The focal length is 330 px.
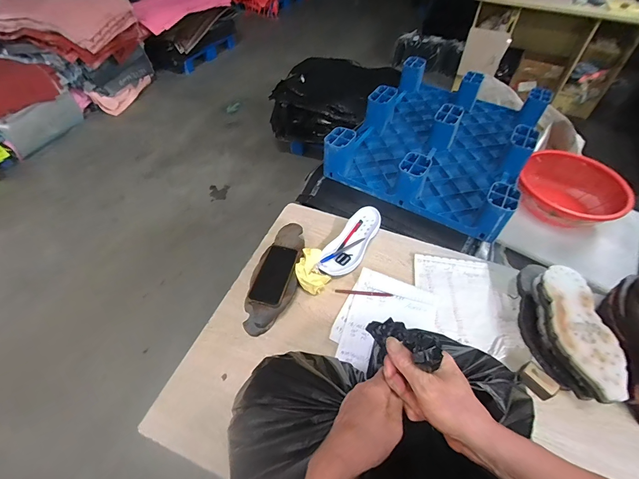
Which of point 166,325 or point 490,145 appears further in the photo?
point 166,325

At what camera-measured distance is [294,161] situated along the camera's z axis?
211.6 centimetres

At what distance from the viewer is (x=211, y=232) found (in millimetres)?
1922

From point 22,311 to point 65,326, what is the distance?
23.5 centimetres

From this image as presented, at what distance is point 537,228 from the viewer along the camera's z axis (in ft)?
4.222

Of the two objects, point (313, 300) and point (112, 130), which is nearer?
point (313, 300)

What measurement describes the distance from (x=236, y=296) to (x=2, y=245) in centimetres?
180.3

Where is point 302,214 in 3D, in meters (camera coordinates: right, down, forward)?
(-0.053, -0.077, 0.986)

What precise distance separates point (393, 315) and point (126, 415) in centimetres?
110.4

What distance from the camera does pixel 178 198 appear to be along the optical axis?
201.5 cm

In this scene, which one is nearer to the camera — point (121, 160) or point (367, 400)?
point (367, 400)

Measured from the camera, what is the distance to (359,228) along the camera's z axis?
928 millimetres

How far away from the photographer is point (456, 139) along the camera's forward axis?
1.270 m

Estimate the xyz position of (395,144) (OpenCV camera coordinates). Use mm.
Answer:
(294, -367, 1254)

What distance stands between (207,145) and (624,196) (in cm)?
234.7

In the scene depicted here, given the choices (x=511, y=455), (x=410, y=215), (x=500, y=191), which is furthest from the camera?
(x=410, y=215)

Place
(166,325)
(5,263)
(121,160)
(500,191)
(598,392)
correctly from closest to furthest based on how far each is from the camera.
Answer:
1. (598,392)
2. (500,191)
3. (166,325)
4. (5,263)
5. (121,160)

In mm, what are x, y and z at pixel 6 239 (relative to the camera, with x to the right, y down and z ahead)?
(-1728, 1, 1799)

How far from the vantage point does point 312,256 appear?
787 millimetres

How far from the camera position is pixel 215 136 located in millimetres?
2475

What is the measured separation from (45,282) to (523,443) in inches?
80.41

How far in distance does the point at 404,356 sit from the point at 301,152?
2.079 metres

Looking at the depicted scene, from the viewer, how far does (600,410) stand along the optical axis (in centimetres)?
64.3
